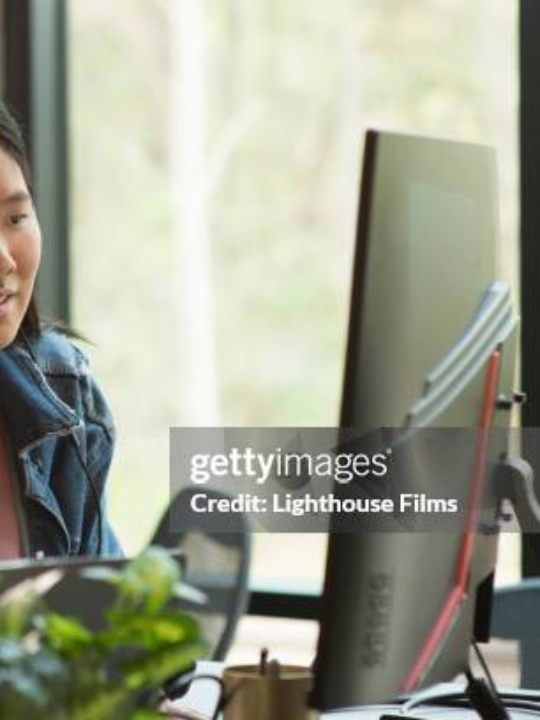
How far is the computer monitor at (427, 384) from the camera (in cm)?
203.6
